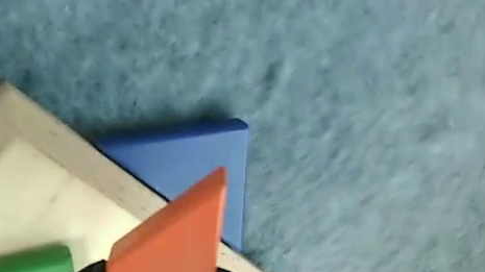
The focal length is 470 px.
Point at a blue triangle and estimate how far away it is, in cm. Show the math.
Location: (169, 159)
Edge pixels: (166, 197), (220, 122)
Span in pixels = √((220 - 166)² + (197 - 122)²) = 92 px
True span ≈ 2.8 cm
Distance from the camera = focal length · true span / span in pixels = 470 · 2.8 / 92 = 14.3 cm
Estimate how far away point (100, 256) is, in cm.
14.9
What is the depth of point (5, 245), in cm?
13.5
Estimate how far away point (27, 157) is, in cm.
12.4
